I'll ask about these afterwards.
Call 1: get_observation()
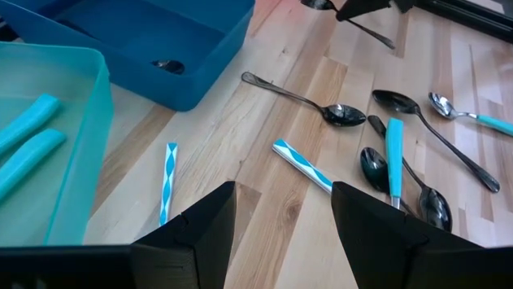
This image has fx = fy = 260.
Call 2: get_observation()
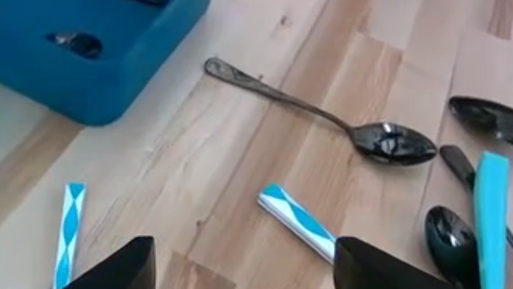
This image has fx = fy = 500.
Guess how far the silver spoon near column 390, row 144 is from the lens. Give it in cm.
35.1
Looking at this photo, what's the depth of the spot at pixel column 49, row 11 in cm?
36.5
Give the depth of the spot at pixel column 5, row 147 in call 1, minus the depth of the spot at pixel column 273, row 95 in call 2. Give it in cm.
-12.2
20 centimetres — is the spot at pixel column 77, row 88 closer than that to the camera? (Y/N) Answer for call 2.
N
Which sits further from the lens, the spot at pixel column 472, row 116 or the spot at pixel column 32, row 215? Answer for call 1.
spot at pixel column 472, row 116
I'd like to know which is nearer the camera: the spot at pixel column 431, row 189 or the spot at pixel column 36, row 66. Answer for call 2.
spot at pixel column 36, row 66
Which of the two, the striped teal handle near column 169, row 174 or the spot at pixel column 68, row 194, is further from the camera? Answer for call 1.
striped teal handle near column 169, row 174
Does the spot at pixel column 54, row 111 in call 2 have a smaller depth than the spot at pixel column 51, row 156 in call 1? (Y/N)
N
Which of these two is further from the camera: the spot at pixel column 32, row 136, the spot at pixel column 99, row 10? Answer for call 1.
spot at pixel column 99, row 10
